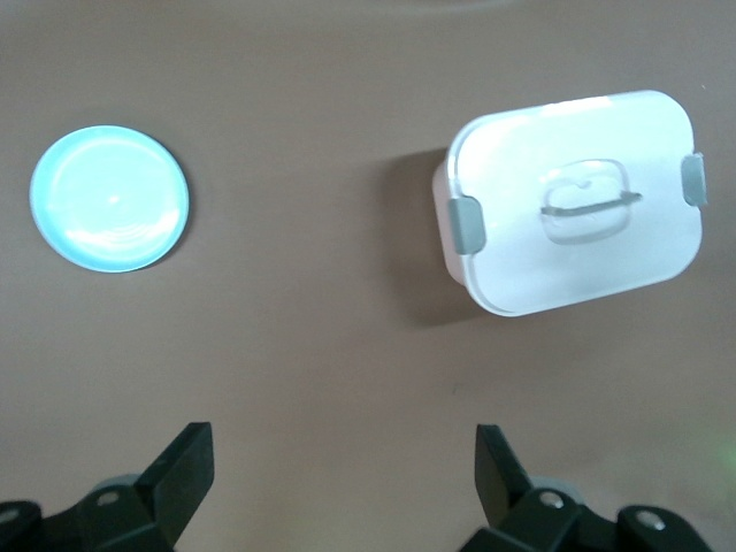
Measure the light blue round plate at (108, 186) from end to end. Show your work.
Actual size ≈ 18.6 cm
Edges: (109, 125), (109, 271)
Size in pixels = 271 - 125 = 146 px
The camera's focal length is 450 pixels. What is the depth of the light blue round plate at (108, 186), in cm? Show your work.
Depth = focal length * actual size / size in pixels = 450 * 18.6 / 146 = 57.3 cm
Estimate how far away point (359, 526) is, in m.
0.685
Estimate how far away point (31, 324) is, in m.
0.578
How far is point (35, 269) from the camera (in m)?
0.573
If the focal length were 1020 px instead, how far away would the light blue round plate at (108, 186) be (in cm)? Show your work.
Depth = focal length * actual size / size in pixels = 1020 * 18.6 / 146 = 129.9 cm
